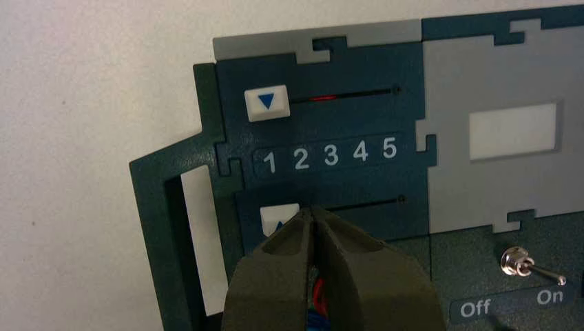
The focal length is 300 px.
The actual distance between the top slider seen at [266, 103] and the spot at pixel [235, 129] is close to 2.4 cm.
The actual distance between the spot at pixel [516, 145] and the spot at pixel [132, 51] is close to 25.1 cm.
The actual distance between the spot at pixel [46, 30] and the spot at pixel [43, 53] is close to 1.6 cm.
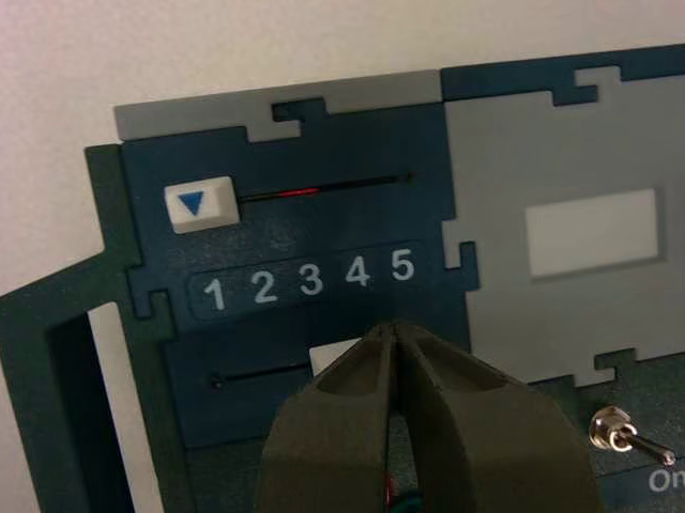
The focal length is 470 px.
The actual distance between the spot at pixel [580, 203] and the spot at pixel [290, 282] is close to 10.2 cm.
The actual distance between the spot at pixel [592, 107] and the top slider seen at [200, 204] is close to 12.9 cm.
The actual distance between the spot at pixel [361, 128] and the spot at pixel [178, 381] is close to 9.9 cm.
